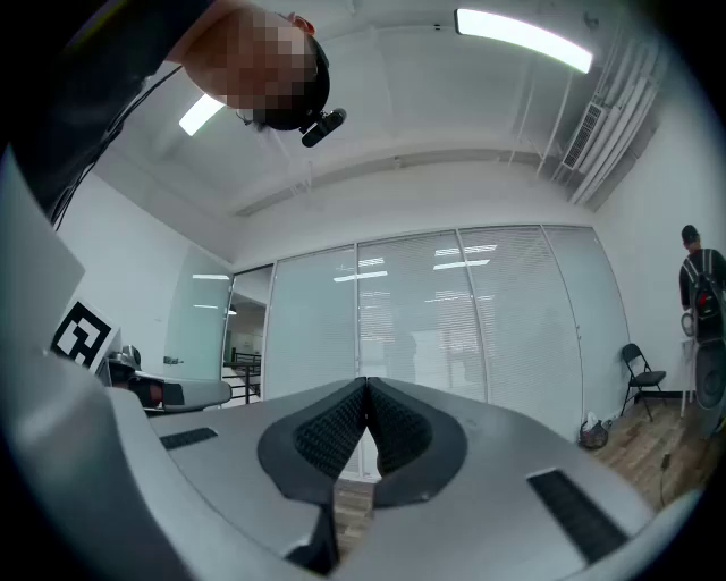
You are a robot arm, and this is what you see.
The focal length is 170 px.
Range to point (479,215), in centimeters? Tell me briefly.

Measured from the camera, point (479,215) is 151.6 centimeters away.

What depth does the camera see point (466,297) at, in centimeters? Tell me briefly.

The camera is separated from point (466,297) by 132.6 centimeters.

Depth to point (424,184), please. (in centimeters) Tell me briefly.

The depth of point (424,184) is 182.3 centimeters.

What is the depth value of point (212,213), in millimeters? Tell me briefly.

Point (212,213) is at a depth of 2054 millimeters.

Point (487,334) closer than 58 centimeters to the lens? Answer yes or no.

No.

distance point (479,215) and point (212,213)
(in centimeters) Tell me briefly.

Taking depth into account, point (479,215) and point (212,213) are 368.1 centimeters apart.

